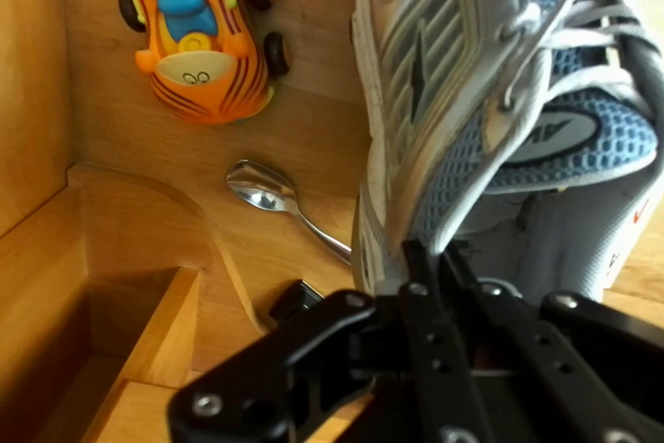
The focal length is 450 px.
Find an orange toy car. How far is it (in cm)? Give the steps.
Location: (208, 68)
Edge pixels: (136, 61), (289, 61)
Size in the image = 289 − 136 = 153 px
Actual size ≈ 9.8 cm
Distance from the camera = focal length × actual size ÷ size in the image = 450 × 9.8 ÷ 153 = 28.8 cm
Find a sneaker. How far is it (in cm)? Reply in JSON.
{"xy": [492, 65], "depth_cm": 14.7}
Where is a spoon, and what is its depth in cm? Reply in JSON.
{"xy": [257, 183], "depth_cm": 36.7}
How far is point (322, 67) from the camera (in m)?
0.336
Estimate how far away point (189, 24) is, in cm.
27.7
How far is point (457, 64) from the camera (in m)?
0.159
